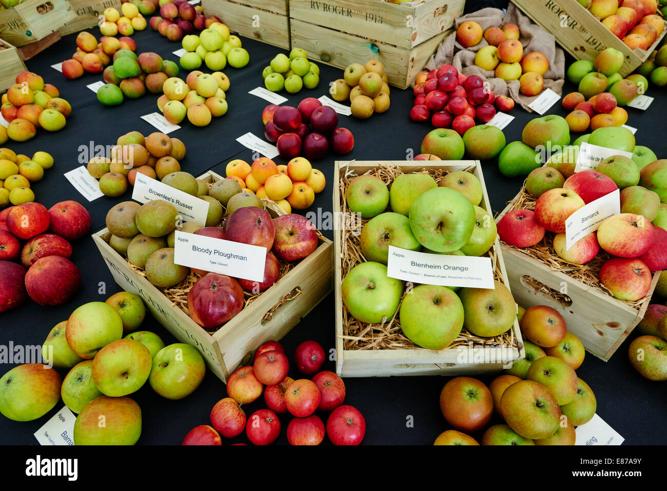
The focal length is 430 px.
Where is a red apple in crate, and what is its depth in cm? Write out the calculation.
Location: (215, 300)
Endpoints: (190, 317), (238, 283)
Apparent size = √((238 − 190)² + (317 − 283)²) = 59 px
True size ≈ 7.2 cm
Distance = focal length × true size ÷ apparent size = 430 × 7.2 ÷ 59 = 52.5 cm
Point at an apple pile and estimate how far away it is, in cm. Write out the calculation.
Location: (282, 402)
Endpoints: (185, 435), (344, 397)
Apparent size = √((344 − 185)² + (435 − 397)²) = 163 px
True size ≈ 20.4 cm
Distance = focal length × true size ÷ apparent size = 430 × 20.4 ÷ 163 = 53.8 cm
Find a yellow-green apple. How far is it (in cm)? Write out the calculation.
Location: (431, 316)
Endpoints: (422, 285), (442, 349)
Apparent size = √((442 − 422)² + (349 − 285)²) = 67 px
True size ≈ 7.9 cm
Distance = focal length × true size ÷ apparent size = 430 × 7.9 ÷ 67 = 50.7 cm
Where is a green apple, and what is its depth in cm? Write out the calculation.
Location: (442, 219)
Endpoints: (410, 209), (472, 229)
Apparent size = √((472 − 410)² + (229 − 209)²) = 65 px
True size ≈ 7.8 cm
Distance = focal length × true size ÷ apparent size = 430 × 7.8 ÷ 65 = 51.6 cm
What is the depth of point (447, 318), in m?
0.50
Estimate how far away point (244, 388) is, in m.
0.55
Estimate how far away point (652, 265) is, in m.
0.60
